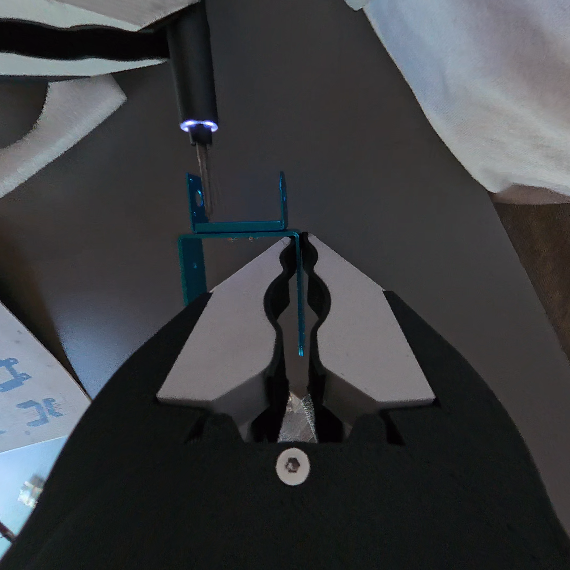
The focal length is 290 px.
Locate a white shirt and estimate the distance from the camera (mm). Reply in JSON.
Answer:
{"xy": [518, 48], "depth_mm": 80}

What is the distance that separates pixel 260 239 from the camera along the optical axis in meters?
0.18

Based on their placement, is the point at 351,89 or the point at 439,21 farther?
the point at 351,89

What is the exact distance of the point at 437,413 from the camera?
0.06 metres

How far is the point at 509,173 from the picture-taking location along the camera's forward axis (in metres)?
0.12

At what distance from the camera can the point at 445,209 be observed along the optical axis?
15.0 cm

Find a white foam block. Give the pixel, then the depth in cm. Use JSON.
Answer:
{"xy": [11, 157], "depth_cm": 18.2}

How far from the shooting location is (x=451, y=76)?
0.11 m

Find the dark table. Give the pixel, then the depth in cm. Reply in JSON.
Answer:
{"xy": [387, 179], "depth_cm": 15.1}

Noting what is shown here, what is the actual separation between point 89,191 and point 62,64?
3.05 inches

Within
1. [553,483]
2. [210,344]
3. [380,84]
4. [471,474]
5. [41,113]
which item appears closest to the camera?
[471,474]

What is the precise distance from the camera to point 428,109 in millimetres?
124

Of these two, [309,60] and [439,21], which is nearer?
[439,21]

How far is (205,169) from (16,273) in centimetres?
19.8

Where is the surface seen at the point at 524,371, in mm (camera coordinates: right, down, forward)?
(147, 52, 175)

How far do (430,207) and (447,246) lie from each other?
0.97 inches

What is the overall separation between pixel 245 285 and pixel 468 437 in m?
0.07

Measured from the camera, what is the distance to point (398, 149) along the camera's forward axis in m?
0.14

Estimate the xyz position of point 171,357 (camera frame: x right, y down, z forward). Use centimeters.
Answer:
(-2.9, 1.8, 7.8)

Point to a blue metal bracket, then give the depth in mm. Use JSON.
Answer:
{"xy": [240, 235], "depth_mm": 133}

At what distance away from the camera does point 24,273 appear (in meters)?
0.23
